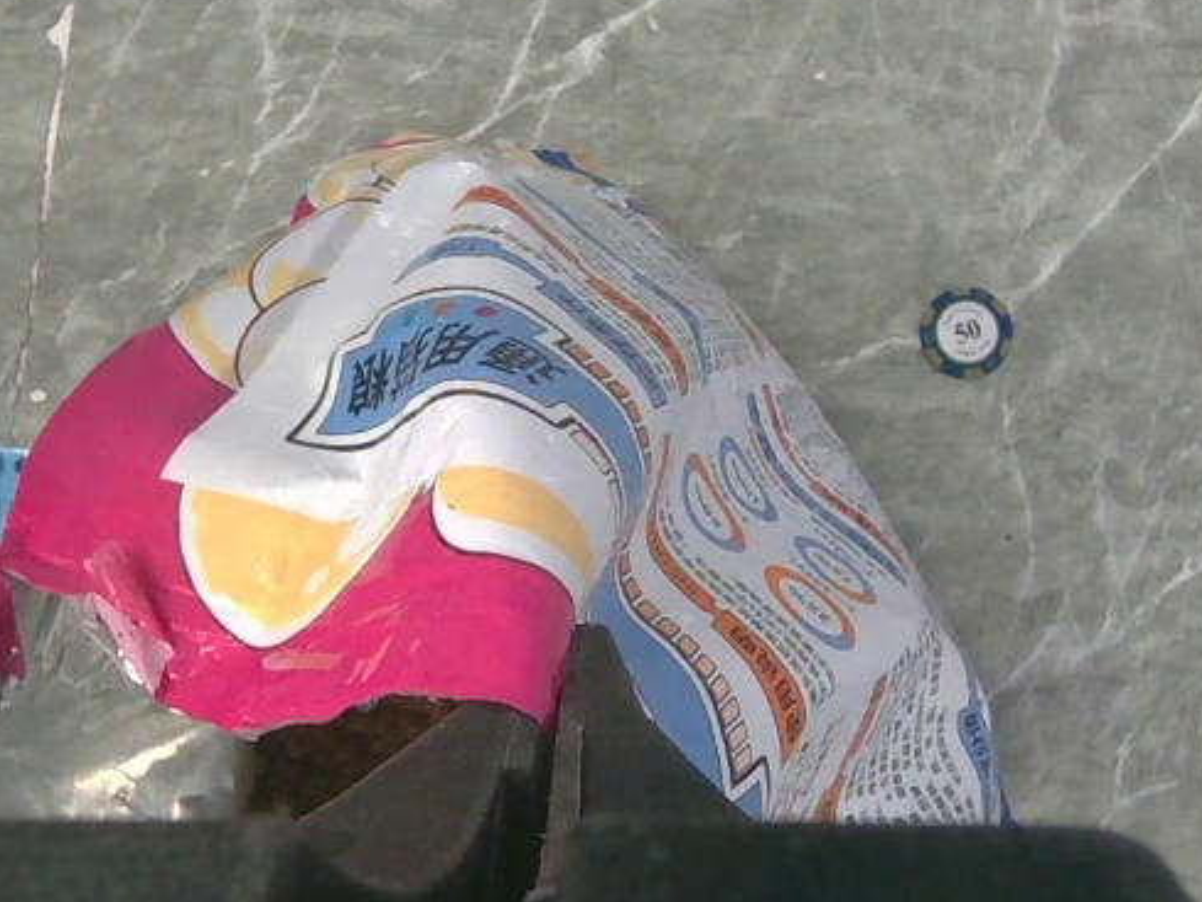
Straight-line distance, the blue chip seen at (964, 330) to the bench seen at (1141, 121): 0.124 m.
